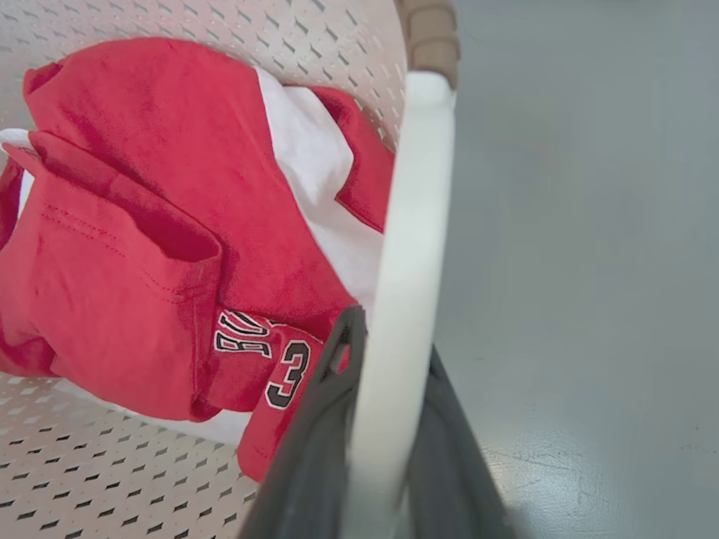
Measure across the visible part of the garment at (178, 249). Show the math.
Actual size ≈ 15.5 cm
Edge pixels: (126, 408), (240, 63)
Size in the image = √((240 − 126)² + (408 − 63)²) = 363 px
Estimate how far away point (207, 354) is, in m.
0.17
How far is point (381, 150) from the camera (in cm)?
17.2
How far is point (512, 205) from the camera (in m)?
0.22
